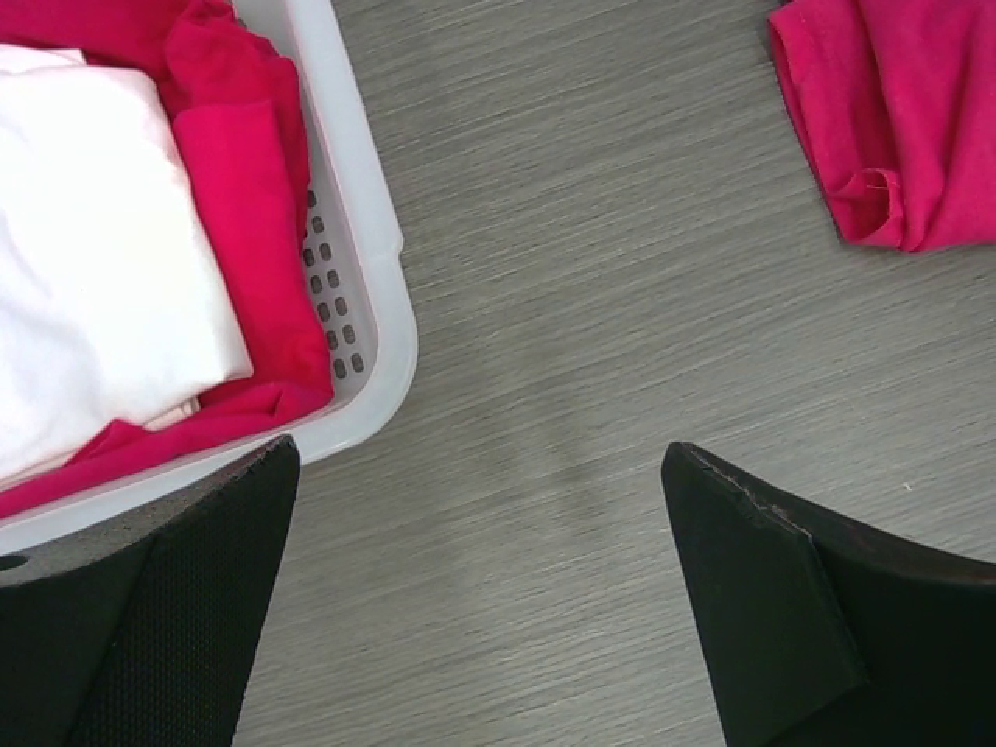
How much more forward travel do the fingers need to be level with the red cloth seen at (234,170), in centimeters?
17.5 centimeters
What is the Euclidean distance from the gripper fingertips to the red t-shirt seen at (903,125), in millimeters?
280 millimeters
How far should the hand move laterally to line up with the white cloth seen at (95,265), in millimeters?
Left 174 millimeters
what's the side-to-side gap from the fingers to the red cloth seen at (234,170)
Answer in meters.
Left 0.119 meters
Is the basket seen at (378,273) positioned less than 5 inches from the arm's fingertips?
Yes
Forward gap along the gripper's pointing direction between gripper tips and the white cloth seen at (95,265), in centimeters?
12.8 centimeters
